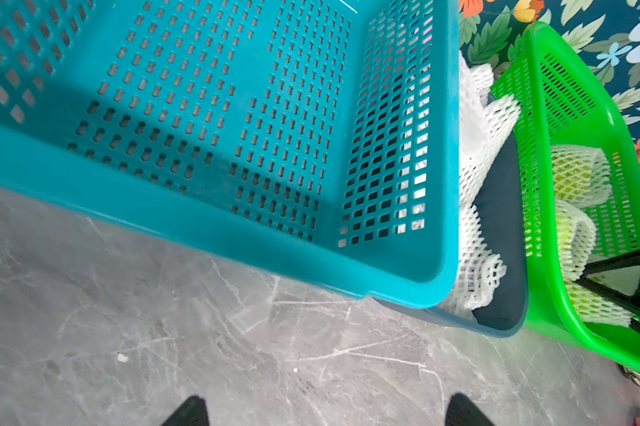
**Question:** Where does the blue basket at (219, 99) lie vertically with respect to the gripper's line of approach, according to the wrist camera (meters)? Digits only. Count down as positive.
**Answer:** -0.066

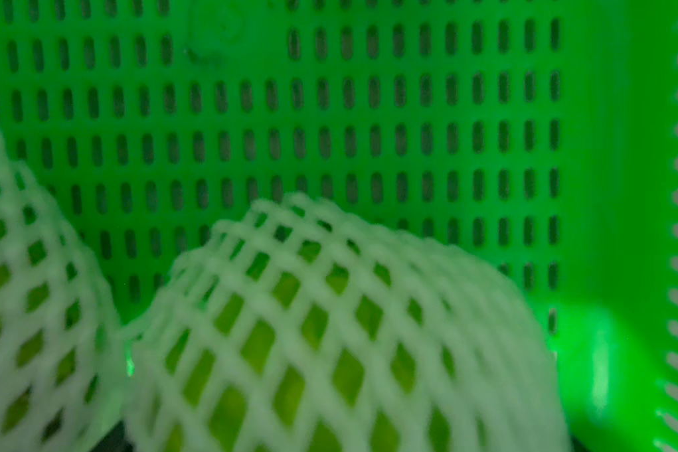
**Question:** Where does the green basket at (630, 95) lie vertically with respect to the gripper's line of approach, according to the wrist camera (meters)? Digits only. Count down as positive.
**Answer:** -0.055

